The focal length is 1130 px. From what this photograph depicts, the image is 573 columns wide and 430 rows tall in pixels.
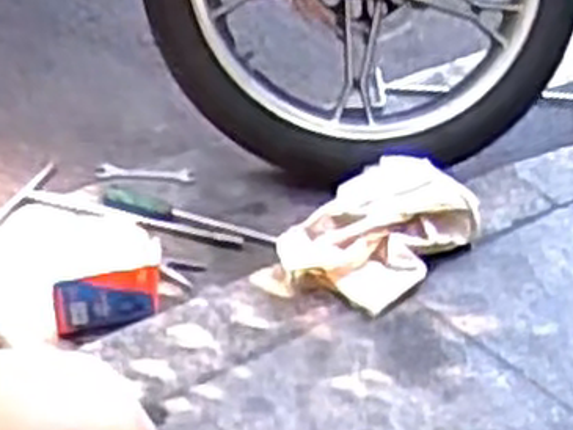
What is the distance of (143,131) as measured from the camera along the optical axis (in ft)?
5.32

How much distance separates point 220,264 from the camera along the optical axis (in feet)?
4.47

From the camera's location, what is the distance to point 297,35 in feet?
5.89

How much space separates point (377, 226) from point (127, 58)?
24.82 inches

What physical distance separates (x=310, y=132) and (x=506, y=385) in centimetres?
53.2

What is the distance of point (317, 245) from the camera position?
1.31 meters

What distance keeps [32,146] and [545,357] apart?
746 millimetres

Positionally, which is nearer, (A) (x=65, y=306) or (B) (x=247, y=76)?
(A) (x=65, y=306)

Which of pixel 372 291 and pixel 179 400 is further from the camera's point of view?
pixel 372 291

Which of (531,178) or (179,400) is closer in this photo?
(179,400)

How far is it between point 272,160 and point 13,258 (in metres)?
0.37

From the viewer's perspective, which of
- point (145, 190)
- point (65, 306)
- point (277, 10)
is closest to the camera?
point (65, 306)

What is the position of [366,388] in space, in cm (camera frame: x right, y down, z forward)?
(8.2, 17.7, 115.4)

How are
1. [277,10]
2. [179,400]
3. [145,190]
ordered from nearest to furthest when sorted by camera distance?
[179,400] < [145,190] < [277,10]

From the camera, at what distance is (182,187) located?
1.50 metres

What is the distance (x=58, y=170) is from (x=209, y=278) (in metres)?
0.31

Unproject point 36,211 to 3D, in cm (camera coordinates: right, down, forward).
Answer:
(-30.7, -0.5, 143.1)

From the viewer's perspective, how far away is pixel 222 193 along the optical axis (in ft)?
4.92

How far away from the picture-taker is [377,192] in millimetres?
1351

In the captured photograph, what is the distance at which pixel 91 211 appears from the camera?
4.687 ft

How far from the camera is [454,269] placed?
1306 millimetres

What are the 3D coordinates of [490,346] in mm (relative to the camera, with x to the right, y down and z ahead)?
(219, 141, 1204)

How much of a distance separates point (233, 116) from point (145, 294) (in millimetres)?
399
